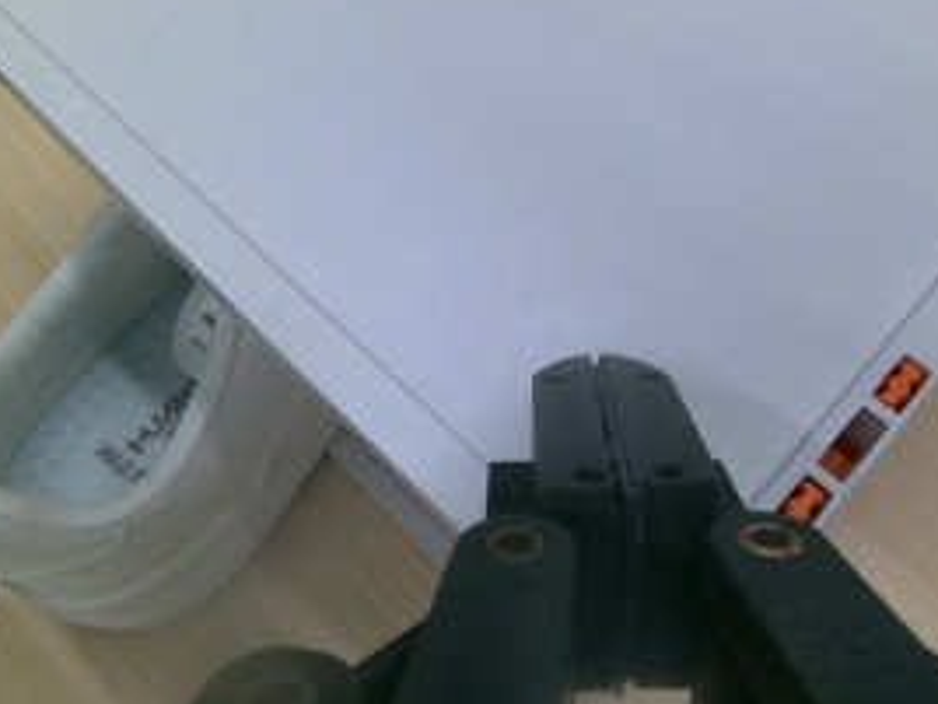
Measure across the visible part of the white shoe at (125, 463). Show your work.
Physical span ≈ 10.5 cm
Edge pixels: (4, 333), (228, 574)
Span in the image = √((228 − 4)² + (574 − 333)²) = 329 px
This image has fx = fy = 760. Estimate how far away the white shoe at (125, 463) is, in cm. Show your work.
Distance = focal length × physical span / span in the image = 760 × 10.5 / 329 = 24.3 cm
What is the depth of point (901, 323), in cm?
12.6
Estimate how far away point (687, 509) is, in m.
0.077
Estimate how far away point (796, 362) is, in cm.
12.4
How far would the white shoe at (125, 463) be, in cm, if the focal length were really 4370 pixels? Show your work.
Distance = focal length × physical span / span in the image = 4370 × 10.5 / 329 = 139.5 cm
